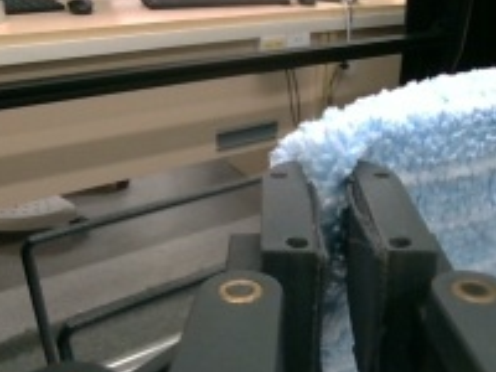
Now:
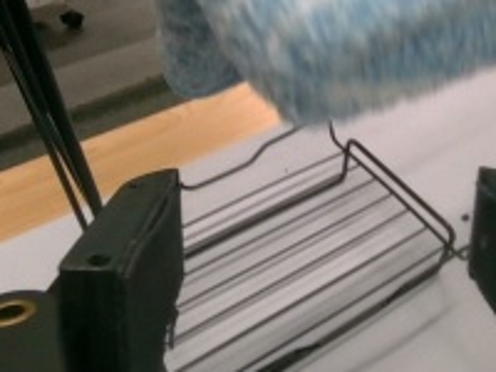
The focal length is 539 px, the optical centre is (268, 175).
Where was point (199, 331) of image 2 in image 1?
out of view
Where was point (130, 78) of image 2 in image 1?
[131, 287]
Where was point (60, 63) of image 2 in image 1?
[61, 269]
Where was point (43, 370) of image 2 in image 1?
on the gripper
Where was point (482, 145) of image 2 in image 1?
out of view
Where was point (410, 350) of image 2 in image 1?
out of view
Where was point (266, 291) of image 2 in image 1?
out of view
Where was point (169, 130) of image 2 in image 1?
out of view
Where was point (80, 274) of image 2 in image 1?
on the gripper
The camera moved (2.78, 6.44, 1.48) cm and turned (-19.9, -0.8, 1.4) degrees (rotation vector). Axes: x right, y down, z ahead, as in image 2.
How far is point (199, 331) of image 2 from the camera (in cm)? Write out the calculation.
Same point in image 1: out of view, so can't triangulate
Depth by eye ≈ 33.7 cm
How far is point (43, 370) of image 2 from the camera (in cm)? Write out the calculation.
Same point in image 1: it moves with the camera, so can't triangulate
Depth by eye ≈ 5.6 cm
